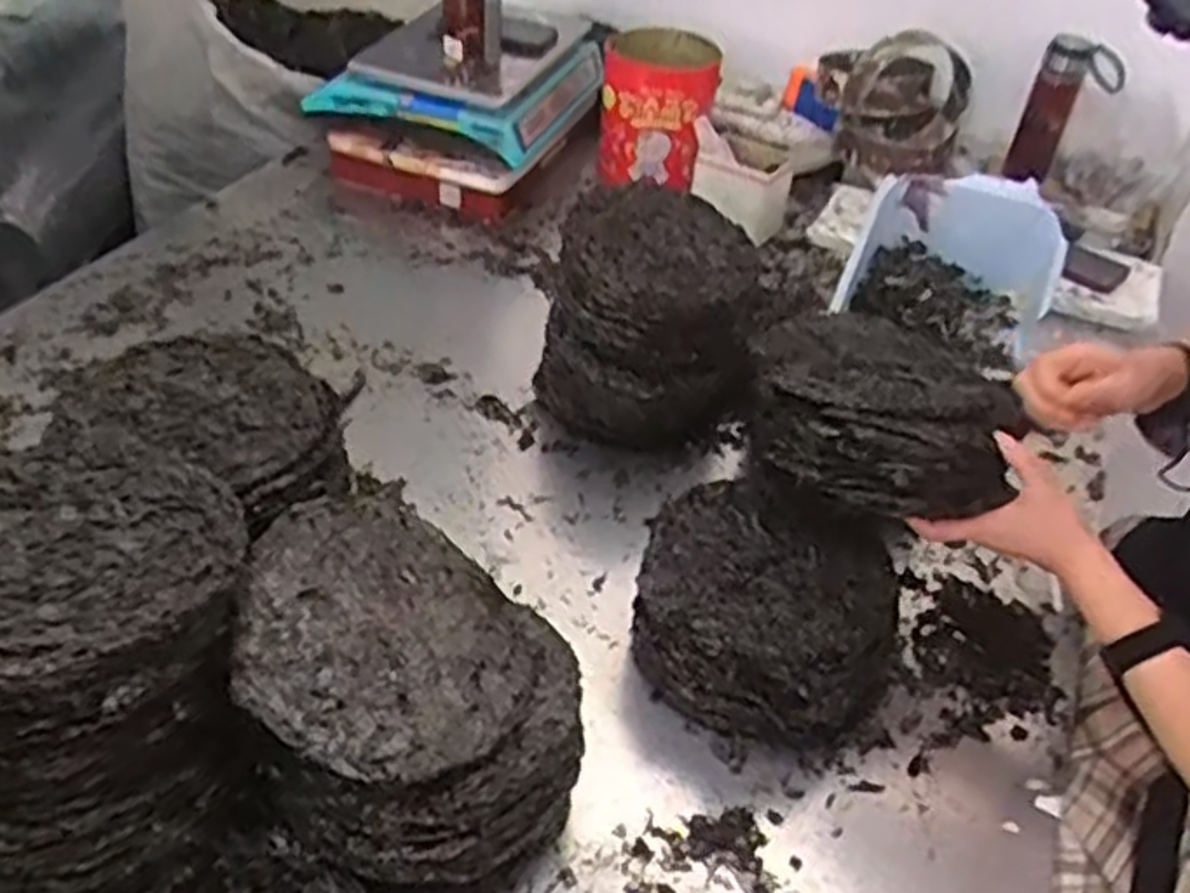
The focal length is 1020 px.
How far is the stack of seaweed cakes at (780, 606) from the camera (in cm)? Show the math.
Endpoints: (756, 465), (756, 739)
Real size ≈ 22.7 cm
Size in the image = 739 − 465 = 274 px
Depth = focal length × real size / size in the image = 1020 × 22.7 / 274 = 84.5 cm
